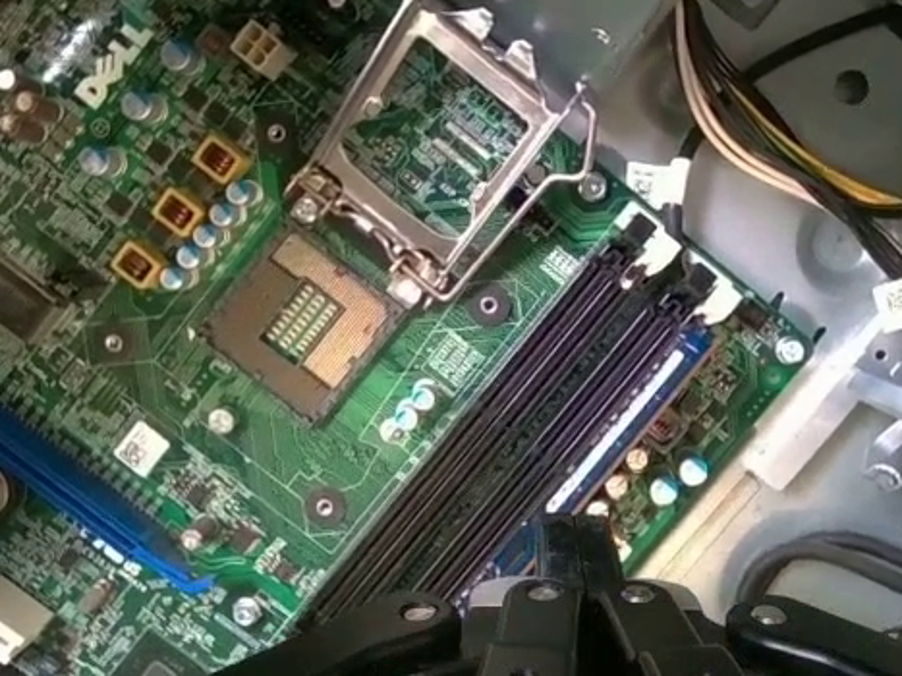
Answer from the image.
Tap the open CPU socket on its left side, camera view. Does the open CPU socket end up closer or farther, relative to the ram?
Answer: closer
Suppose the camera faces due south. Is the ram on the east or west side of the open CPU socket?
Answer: west
